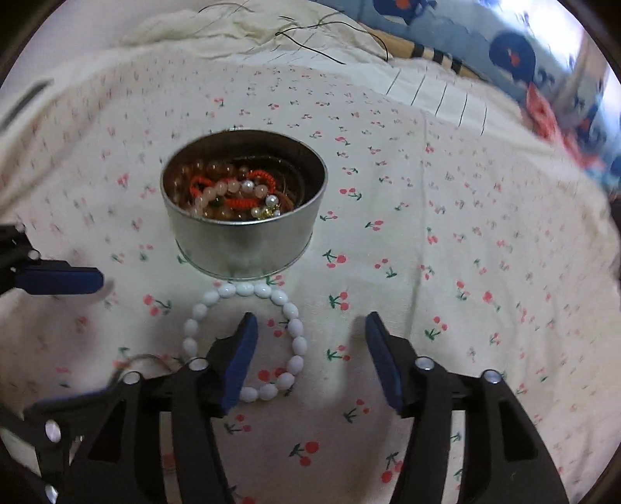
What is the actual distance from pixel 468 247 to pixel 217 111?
29.4 centimetres

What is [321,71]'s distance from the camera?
0.370m

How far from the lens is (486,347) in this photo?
0.118 m

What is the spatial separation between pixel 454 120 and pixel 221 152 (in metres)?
0.475

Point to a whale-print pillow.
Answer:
(516, 46)

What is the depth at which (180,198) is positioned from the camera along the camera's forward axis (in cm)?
12.0

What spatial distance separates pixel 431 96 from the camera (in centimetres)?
37.5

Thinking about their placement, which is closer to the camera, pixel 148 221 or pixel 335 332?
pixel 335 332

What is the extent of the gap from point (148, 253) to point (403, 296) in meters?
0.163

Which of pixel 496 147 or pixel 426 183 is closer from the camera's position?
pixel 426 183

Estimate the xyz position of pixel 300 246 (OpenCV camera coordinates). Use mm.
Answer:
(-6, -8, 142)

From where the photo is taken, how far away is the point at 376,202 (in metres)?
0.182

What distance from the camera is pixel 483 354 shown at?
4.54 inches

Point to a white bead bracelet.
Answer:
(297, 346)

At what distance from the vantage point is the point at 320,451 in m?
0.087

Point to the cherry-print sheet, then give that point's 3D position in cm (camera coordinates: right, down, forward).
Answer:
(446, 252), at (10.0, -0.6, 15.6)

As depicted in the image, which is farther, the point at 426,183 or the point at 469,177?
the point at 469,177

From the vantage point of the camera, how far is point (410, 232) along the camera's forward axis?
6.37 inches

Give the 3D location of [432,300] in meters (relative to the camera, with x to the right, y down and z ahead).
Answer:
(0.073, 0.024, 0.130)
